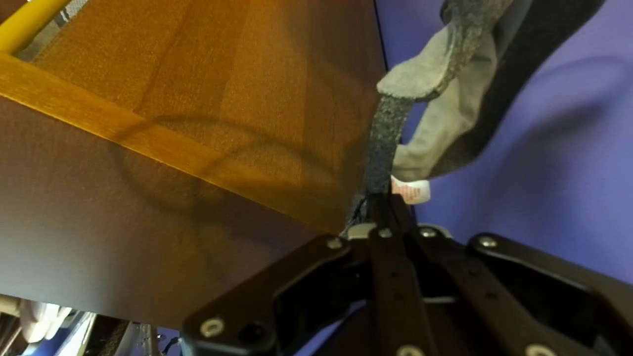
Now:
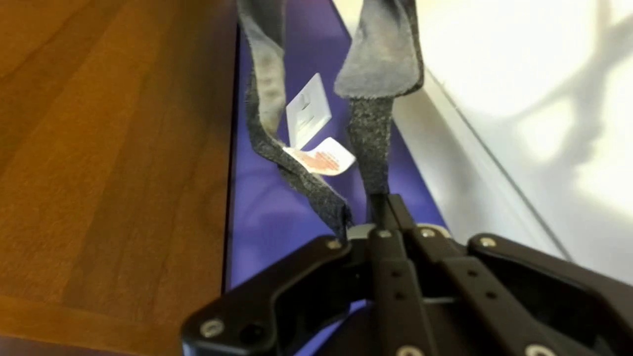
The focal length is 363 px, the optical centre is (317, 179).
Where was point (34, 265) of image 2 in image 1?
[275, 151]
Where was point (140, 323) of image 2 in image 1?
hidden
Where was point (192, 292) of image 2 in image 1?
hidden
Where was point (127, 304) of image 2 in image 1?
[346, 200]
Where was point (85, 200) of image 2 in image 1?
[295, 99]
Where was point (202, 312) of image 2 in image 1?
on the gripper
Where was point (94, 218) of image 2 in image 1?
[305, 117]
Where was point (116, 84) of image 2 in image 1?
out of view
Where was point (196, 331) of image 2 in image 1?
on the gripper
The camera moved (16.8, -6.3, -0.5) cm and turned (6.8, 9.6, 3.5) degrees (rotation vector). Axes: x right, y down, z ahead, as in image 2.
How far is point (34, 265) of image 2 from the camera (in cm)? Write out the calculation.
Match in image 1: (275, 151)
Lens distortion: small
Without the rotation = (275, 151) rotated by (-6.8, -9.6, -3.5) degrees = (211, 199)
Disparity in x = 211 - 34 = 177 px
Pixels from centre = 211 - 317 = -106 px
Depth = (focal length * move right - pixels from centre * move ahead) / disparity = (363 * 16.8 - (-106) * (-0.5)) / 177 = (6098.4 - 53) / 177 = 6045.4 / 177 = 34.2 cm
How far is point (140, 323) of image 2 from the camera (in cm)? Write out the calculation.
Match in image 1: hidden, so can't triangulate
Depth by eye ≈ 37.5 cm
